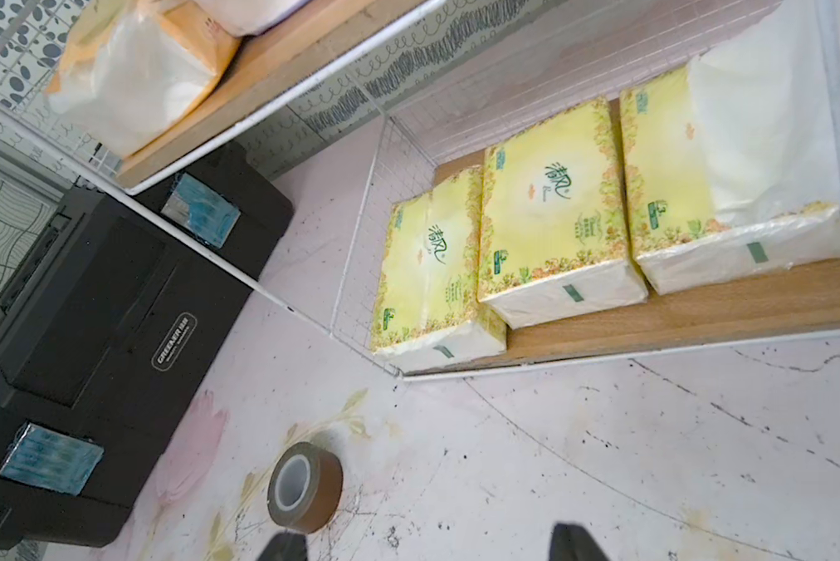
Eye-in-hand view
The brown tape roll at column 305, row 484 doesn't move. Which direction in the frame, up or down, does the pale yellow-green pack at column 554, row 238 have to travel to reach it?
Down.

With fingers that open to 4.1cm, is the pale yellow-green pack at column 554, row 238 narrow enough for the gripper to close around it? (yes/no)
No.

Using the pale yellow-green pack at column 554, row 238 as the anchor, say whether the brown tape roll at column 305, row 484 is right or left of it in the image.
Left.

